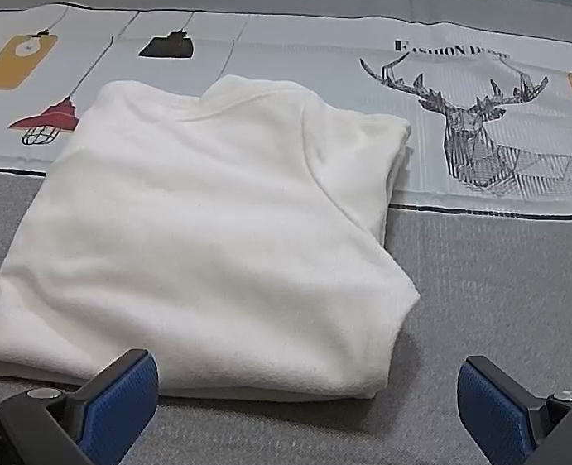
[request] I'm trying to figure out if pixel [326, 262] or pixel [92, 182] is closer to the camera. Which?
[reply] Pixel [326, 262]
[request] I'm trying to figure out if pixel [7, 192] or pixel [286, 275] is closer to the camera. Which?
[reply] Pixel [286, 275]
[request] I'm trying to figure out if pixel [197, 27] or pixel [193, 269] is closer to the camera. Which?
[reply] Pixel [193, 269]
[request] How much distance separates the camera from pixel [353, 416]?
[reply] 31.4 centimeters
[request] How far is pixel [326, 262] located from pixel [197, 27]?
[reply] 43.0 centimeters
